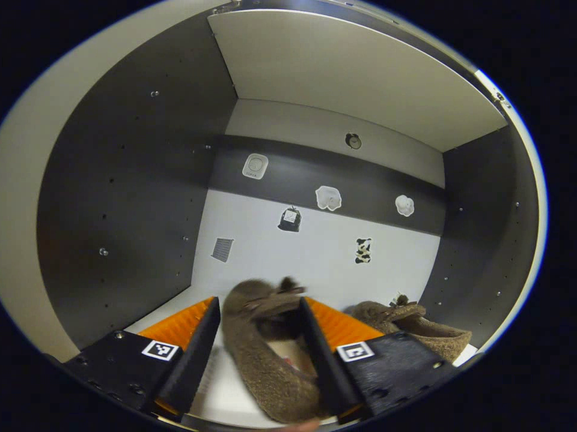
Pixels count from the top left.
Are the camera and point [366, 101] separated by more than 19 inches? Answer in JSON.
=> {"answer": false}
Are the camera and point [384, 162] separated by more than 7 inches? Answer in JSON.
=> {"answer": true}
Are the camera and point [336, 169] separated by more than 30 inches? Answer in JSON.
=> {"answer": false}
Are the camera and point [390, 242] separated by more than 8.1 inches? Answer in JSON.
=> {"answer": true}
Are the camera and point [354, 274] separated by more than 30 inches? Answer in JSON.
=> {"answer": false}
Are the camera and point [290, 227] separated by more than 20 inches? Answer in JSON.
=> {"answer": false}
